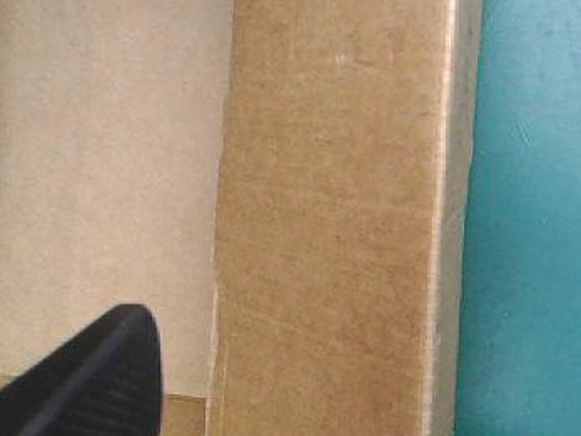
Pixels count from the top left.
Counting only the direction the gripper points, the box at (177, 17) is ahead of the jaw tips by 21.5 cm.
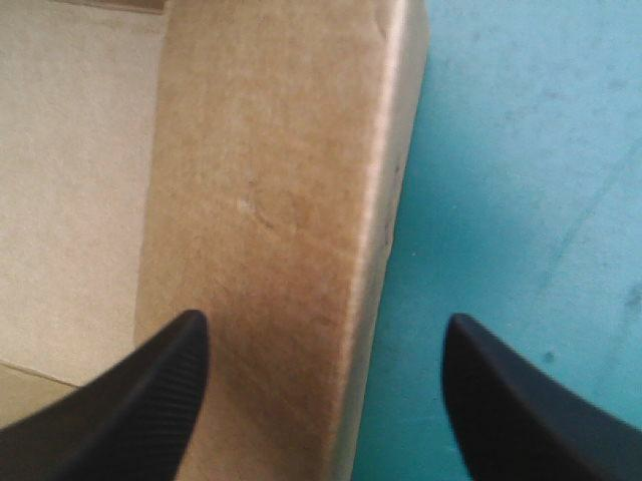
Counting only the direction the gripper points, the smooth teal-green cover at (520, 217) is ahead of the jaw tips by 7.2 cm.
